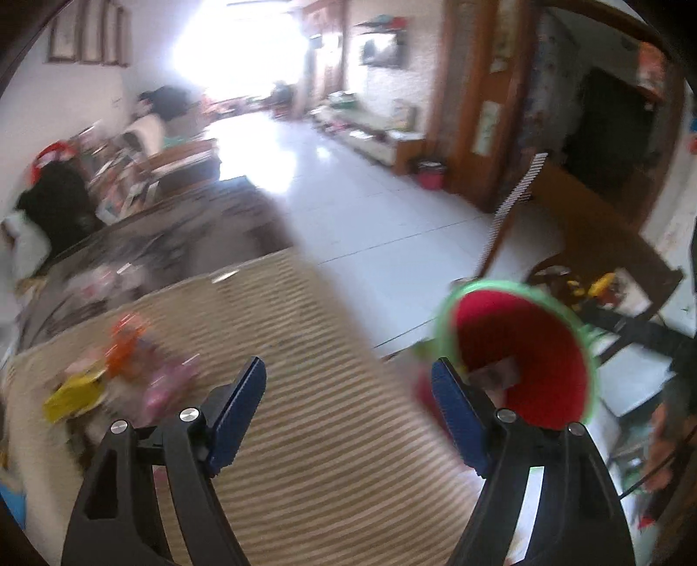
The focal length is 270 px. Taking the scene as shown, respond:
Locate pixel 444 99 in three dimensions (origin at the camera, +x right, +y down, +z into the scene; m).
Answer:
(0.826, -1.685, 1.762)

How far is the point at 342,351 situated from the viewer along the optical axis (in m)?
0.300

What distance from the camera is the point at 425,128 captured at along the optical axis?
208.7 cm

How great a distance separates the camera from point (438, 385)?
4.03 inches

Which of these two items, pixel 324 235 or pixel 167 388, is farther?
pixel 324 235

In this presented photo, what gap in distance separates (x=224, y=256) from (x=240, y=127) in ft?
15.173

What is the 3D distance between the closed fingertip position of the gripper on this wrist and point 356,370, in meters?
0.162

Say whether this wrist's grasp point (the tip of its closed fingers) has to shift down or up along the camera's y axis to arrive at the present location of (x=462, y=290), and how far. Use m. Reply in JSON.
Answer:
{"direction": "up", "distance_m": 0.039}

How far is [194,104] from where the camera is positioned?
222.7 cm

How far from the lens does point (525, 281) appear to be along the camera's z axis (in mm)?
486

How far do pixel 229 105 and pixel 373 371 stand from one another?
19.304ft

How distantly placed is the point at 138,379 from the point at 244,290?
18.9 centimetres

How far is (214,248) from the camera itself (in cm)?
41.4

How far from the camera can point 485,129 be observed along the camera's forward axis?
1620 mm

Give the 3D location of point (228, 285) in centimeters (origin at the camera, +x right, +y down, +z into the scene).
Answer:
(-17.2, -1.1, 35.7)

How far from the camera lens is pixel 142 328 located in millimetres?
247

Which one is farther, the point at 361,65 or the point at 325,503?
the point at 361,65

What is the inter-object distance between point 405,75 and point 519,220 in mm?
1834

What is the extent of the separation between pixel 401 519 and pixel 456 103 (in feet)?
8.160

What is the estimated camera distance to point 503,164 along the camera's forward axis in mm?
1701

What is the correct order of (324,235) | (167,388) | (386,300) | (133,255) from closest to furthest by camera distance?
(167,388) < (133,255) < (386,300) < (324,235)

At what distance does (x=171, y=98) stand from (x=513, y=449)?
12.070 ft

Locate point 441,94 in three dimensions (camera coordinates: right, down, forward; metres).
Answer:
(0.802, -1.723, 1.740)

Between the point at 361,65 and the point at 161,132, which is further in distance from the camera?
the point at 361,65

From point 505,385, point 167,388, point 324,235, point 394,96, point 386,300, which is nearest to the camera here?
point 167,388

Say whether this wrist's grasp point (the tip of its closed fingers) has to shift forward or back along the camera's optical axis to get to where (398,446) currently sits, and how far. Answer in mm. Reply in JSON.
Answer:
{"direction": "forward", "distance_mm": 98}

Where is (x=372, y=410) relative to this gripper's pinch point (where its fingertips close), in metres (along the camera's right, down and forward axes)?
(0.025, 0.085, 0.124)
